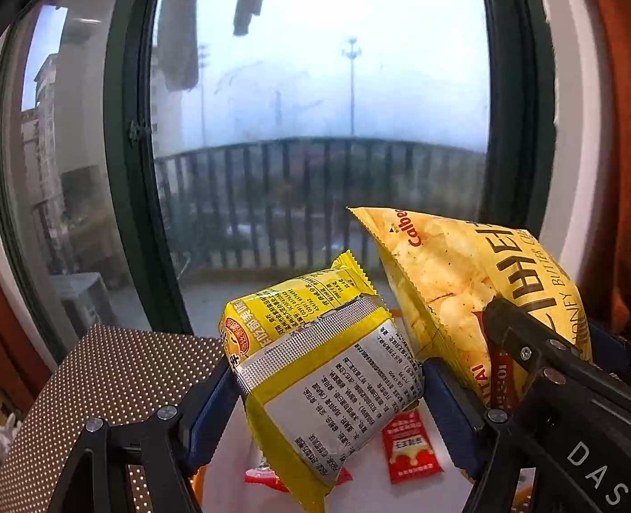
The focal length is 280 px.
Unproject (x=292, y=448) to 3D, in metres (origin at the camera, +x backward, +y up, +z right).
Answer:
(-0.071, -0.059, -0.008)

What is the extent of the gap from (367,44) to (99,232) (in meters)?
0.827

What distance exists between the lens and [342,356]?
0.316 ft

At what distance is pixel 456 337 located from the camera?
0.107m

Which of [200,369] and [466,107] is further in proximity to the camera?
[466,107]

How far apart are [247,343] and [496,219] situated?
0.593m

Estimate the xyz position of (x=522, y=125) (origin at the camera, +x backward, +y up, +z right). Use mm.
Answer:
(-409, 286, 418)

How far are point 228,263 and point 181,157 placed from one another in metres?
0.269

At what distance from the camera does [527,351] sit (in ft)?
0.242

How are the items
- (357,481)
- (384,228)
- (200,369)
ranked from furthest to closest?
(200,369)
(357,481)
(384,228)

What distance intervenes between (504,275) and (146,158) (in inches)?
25.45

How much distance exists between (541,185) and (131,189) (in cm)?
83.7

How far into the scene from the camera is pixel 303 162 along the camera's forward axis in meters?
0.519

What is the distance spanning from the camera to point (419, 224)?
0.141 metres

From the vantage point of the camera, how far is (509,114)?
0.407 meters

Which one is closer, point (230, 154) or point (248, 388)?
point (248, 388)

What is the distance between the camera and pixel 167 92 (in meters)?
0.455

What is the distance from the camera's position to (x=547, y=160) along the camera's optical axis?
0.381m

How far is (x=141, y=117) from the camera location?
0.456m

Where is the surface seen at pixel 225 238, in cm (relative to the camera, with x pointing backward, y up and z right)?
(-59.8, 4.3, -20.0)

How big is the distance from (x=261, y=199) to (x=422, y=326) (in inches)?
19.18

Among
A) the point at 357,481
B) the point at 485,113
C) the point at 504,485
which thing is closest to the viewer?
the point at 504,485
